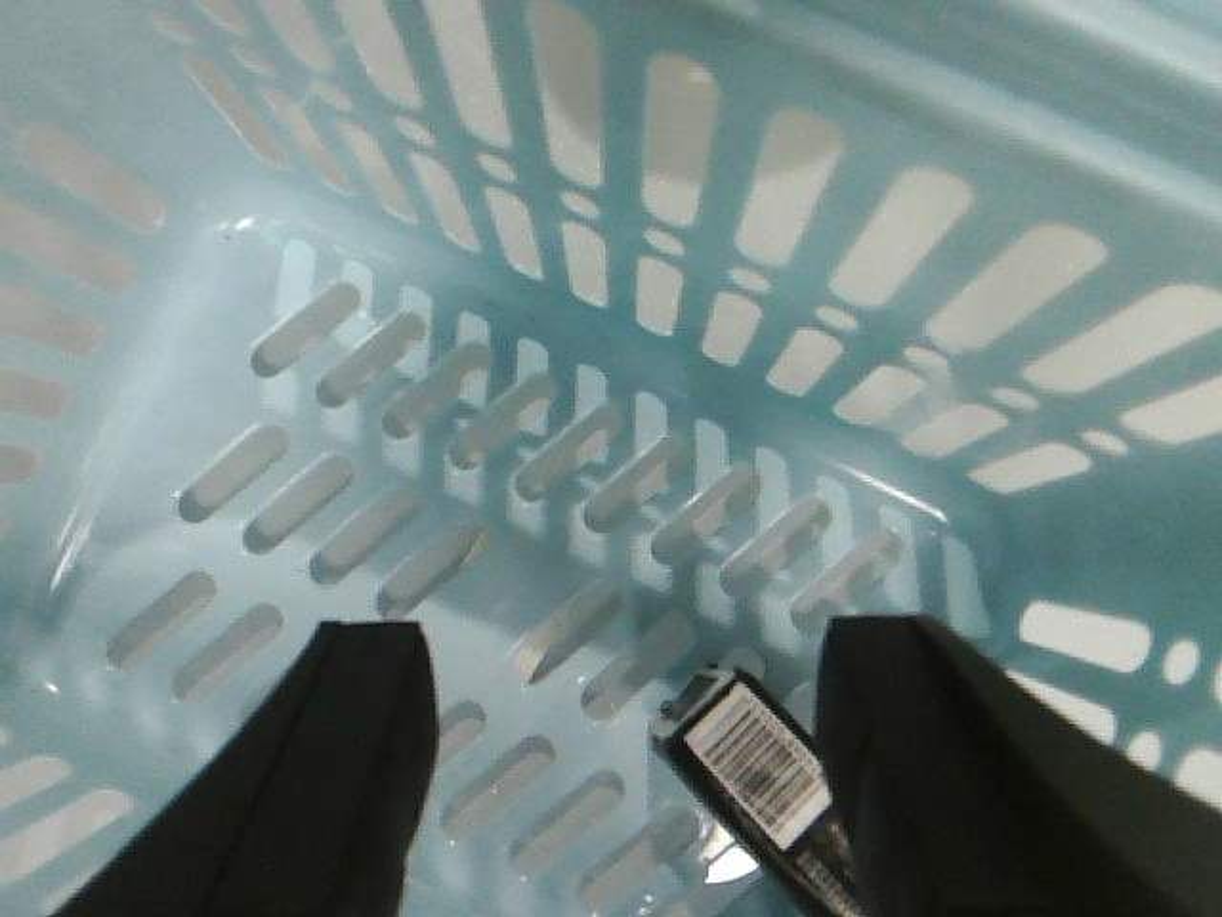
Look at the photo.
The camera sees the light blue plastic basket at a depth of 10.9 inches.
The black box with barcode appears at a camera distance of 10.1 inches.
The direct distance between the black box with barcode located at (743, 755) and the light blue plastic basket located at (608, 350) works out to 4.7 inches.
